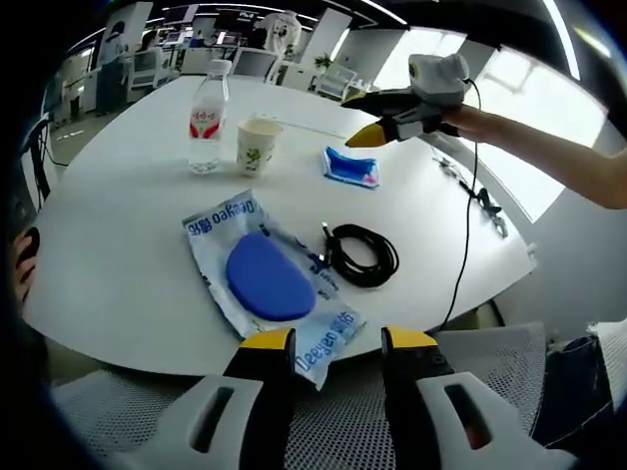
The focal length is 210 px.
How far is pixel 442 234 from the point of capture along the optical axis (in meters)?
0.440

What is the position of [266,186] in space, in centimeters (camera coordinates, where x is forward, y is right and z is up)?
(32.5, -7.6, 7.7)

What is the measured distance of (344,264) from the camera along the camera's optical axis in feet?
0.853

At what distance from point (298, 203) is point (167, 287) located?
221 mm

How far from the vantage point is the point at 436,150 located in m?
1.293

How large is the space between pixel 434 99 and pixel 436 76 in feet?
0.109

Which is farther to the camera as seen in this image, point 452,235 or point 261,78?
point 261,78

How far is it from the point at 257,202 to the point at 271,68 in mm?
1924

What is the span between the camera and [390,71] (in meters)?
2.977

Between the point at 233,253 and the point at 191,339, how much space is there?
10.1 centimetres

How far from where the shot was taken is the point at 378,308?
244 millimetres

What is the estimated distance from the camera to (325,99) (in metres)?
0.979

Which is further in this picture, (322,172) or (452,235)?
(452,235)

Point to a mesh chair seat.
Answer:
(341, 433)

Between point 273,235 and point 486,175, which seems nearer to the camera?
point 273,235

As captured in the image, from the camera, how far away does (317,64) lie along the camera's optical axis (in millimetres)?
2682

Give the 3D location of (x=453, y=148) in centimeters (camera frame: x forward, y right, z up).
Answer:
(201.1, 168.4, 108.9)

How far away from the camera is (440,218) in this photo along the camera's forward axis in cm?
49.2
